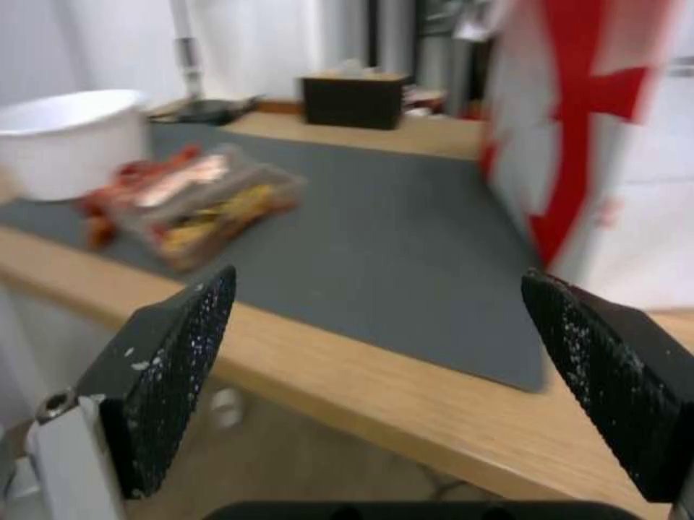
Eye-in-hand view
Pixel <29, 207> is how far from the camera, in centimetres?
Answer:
55.0 cm
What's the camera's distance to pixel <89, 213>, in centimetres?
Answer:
49.5 cm
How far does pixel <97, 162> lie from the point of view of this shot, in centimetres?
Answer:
54.9 cm
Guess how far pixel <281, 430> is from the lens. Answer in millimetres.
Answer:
1325 mm
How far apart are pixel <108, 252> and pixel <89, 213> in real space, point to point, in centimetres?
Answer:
8.3 cm
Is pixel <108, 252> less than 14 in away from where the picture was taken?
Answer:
no
